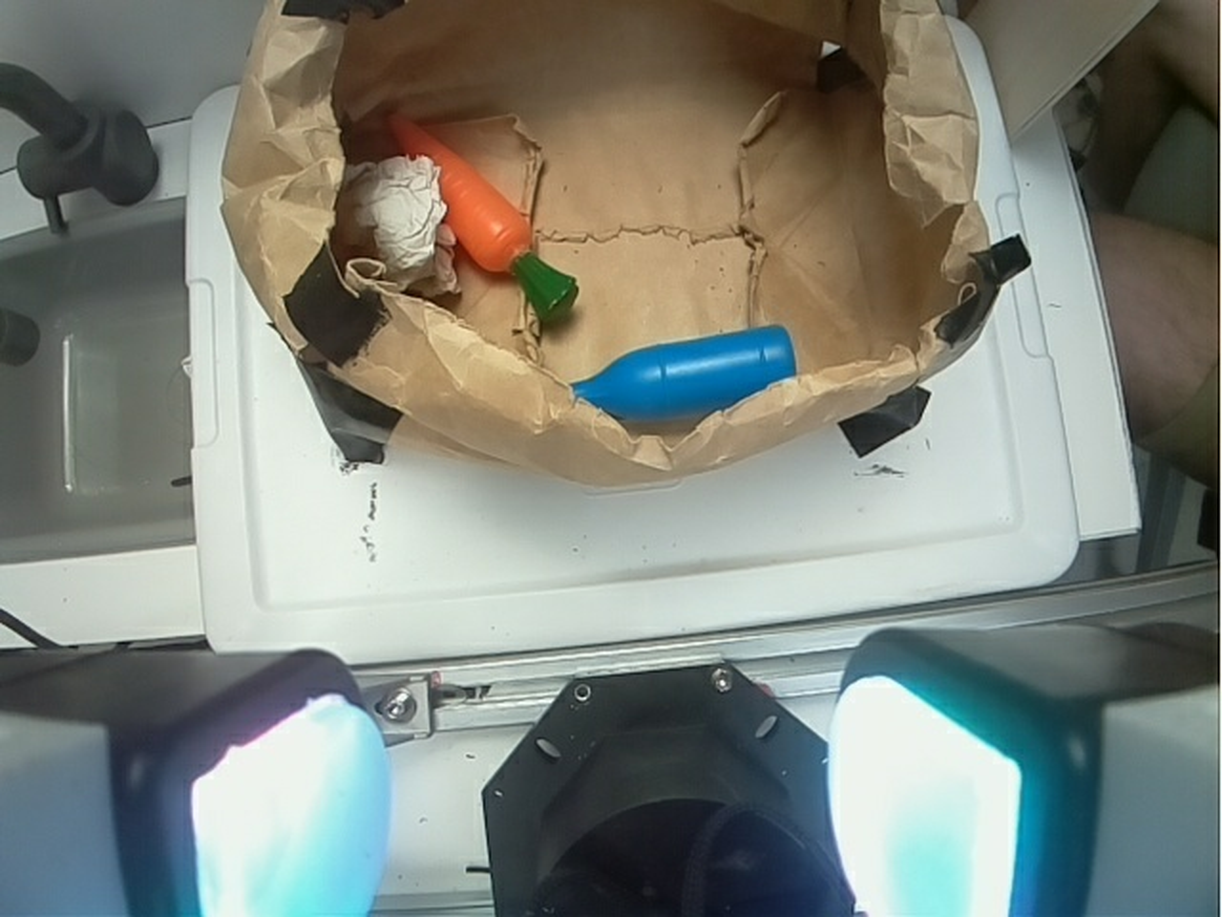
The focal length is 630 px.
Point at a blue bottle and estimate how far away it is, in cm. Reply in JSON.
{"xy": [684, 381], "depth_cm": 26.8}
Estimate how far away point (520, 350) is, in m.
0.29
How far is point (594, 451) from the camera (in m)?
0.20
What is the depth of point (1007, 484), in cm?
29.4
